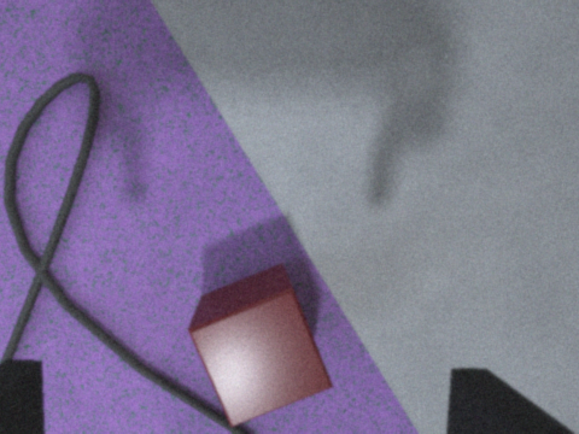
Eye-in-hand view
1. How much distance separates the camera from the block seen at (257,346)? Roughly is fine.
around 13cm
2. Estimate how far from the lens point (350,198) is. Roughly is fine.
around 17cm
3. Camera distance of point (538,106)? Roughly is fine.
around 18cm
4. Is point (44,252) more remote from the camera than point (446,320)? Return a boolean.
false
5. For my depth test, please say which of point (532,349) and point (230,88) is the farther object.
point (532,349)
6. How far off is point (519,239) from whoever took this picture? Roughly is fine.
around 18cm
